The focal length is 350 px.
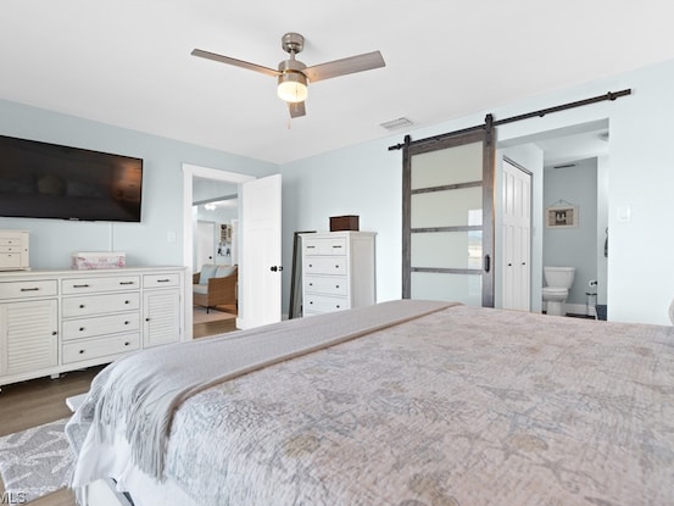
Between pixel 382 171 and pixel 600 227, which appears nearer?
pixel 382 171

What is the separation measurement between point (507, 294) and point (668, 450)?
351 cm

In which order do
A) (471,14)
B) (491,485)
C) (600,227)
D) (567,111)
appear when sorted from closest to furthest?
(491,485) < (471,14) < (567,111) < (600,227)

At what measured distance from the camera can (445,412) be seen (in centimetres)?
77

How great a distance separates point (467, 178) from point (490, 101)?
2.27 ft

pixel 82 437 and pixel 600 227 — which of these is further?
pixel 600 227

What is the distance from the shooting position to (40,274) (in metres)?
2.74

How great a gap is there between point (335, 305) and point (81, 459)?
284 cm

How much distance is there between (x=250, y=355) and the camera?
1.14m

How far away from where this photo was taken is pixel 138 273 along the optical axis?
10.8ft

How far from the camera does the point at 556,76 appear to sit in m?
2.65

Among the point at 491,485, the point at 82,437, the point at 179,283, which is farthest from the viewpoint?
the point at 179,283

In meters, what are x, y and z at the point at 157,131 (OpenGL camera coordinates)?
(-1.95, 1.32, -3.74)

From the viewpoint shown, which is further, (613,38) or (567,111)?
(567,111)

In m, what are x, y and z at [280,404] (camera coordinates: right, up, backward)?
(-0.13, -0.35, -0.81)

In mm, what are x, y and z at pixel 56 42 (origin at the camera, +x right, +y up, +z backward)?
(-1755, 1319, -2144)

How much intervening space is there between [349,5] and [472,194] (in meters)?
2.11

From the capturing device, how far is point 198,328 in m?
4.87

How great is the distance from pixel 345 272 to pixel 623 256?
234 centimetres

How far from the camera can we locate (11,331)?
263cm

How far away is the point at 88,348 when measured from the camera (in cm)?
298

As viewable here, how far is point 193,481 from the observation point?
0.74 m

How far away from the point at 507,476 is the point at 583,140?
197 inches
